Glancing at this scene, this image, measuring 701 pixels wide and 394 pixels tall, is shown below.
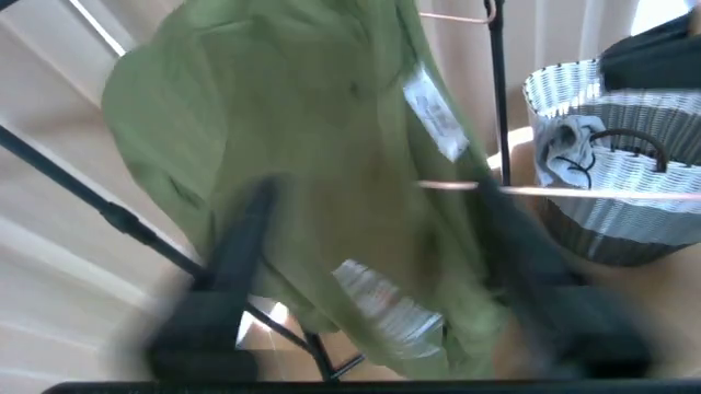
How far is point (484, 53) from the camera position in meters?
0.973

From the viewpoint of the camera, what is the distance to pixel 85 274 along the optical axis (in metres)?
0.890

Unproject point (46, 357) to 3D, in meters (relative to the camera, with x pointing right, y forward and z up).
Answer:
(-0.838, 1.003, -0.456)

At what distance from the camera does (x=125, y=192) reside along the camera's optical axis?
0.796 metres

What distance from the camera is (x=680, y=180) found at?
0.673 m

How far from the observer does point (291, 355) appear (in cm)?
120.1

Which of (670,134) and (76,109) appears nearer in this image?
(76,109)

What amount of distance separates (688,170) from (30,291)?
143.4 centimetres

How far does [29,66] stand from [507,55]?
1.105m

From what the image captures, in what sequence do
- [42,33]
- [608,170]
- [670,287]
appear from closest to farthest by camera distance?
1. [42,33]
2. [608,170]
3. [670,287]

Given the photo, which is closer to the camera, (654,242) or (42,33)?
(42,33)

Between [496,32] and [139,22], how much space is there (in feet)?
2.032

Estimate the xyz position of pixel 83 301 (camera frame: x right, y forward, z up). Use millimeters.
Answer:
(-694, 948, -282)

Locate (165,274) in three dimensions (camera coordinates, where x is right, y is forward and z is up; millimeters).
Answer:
(-503, 1008, -220)

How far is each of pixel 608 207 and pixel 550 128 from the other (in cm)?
25.3

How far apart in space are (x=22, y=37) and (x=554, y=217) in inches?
48.67

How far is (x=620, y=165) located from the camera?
0.708m

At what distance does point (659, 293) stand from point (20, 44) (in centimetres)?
146.5

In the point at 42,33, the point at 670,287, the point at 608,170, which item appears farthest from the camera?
the point at 670,287

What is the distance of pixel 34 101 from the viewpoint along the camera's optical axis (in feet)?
2.065

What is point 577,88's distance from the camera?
0.934 metres

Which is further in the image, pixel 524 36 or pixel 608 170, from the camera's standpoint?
pixel 524 36

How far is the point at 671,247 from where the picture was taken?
844mm
